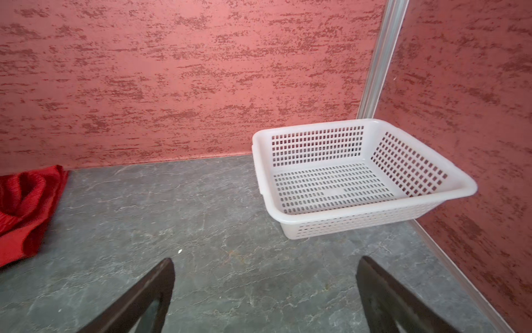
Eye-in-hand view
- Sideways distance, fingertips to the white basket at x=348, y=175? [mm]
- Something like 224 millimeters to the right.
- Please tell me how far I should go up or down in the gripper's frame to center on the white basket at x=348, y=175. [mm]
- Move the gripper 155 millimeters down.
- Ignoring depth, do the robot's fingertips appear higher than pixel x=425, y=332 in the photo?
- Yes.
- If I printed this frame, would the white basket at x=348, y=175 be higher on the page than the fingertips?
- Yes.
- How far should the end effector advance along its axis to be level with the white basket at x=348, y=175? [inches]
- 13.7 inches or so.
